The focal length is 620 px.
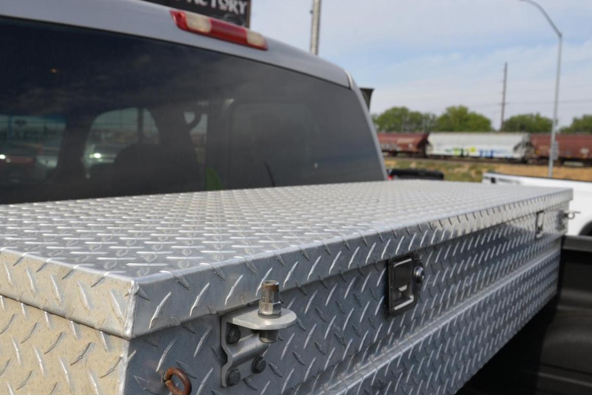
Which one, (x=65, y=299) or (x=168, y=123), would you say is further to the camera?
(x=168, y=123)

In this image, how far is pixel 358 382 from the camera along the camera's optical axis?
4.33 feet

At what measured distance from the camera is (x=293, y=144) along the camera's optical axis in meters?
2.60

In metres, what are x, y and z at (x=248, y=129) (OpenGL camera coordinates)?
(-0.18, 0.26, -2.34)

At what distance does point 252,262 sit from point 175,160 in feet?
3.85

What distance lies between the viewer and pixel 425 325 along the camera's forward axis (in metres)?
1.65

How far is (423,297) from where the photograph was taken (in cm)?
159

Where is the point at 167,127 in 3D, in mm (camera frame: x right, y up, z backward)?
(-417, 227, -2000)

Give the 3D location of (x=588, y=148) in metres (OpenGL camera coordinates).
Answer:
(20.98, 3.51, -45.61)

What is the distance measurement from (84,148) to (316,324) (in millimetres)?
970

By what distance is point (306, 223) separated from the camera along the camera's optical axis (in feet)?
4.57

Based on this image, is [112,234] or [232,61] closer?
[112,234]

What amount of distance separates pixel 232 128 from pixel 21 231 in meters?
1.20

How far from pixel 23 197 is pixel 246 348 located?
39.4 inches

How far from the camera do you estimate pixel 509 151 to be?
155 ft

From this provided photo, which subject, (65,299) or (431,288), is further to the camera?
(431,288)

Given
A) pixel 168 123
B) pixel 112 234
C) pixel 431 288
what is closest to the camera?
pixel 112 234

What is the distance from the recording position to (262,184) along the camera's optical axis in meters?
2.44

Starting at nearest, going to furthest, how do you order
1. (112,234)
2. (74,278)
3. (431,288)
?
1. (74,278)
2. (112,234)
3. (431,288)

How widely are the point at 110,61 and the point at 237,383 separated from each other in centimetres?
122

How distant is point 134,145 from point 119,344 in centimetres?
120

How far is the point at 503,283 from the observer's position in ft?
7.23

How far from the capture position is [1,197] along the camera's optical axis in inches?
63.8
